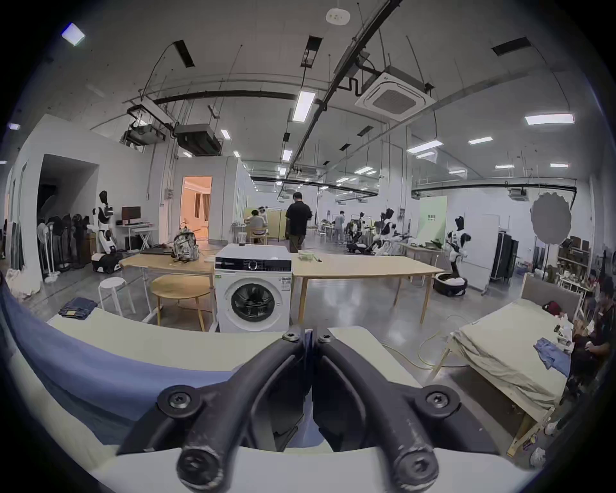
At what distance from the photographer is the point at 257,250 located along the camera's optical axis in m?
1.59

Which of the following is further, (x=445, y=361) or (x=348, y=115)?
(x=348, y=115)

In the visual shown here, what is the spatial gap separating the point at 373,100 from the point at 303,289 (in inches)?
122.87

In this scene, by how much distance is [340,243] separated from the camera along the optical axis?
292.10 inches

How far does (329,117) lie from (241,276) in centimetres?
710.4

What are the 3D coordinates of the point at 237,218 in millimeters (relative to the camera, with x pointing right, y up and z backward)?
(-2684, 1074, -6574)

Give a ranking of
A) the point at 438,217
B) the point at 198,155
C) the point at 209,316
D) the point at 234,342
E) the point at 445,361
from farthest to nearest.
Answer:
the point at 198,155 → the point at 438,217 → the point at 209,316 → the point at 445,361 → the point at 234,342

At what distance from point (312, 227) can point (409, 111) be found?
239.54 inches

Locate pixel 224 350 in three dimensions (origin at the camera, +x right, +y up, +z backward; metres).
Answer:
(-0.379, -0.472, -0.686)

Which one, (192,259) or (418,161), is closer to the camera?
(192,259)

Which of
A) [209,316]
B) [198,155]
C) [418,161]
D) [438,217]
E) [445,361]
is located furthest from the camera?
[418,161]

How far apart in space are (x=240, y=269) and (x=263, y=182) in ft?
24.46

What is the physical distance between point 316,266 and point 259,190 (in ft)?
23.75

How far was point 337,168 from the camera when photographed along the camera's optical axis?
8181 mm

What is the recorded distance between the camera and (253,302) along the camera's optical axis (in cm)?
138.9

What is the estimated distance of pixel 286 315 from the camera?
4.699 ft

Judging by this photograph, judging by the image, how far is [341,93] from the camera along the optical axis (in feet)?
14.12

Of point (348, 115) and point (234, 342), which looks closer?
point (234, 342)

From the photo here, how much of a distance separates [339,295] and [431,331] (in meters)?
1.59

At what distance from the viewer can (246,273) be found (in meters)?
1.28

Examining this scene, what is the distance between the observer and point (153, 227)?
431.4 centimetres

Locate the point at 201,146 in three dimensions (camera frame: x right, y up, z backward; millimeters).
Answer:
(-3223, 3013, -4348)

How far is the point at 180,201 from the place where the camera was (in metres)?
5.23
